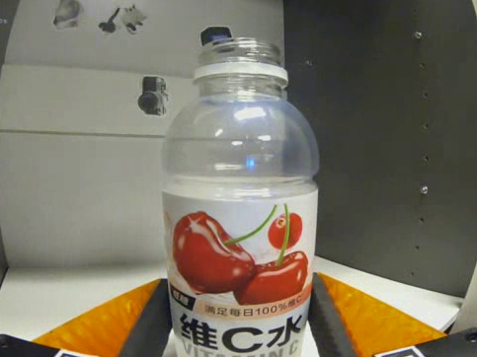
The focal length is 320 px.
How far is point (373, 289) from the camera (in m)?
0.253
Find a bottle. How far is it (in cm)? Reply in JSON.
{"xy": [240, 223], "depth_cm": 10.0}
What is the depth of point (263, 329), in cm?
10.2
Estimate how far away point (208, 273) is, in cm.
10.2
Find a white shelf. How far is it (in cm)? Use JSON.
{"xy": [50, 292], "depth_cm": 22.6}
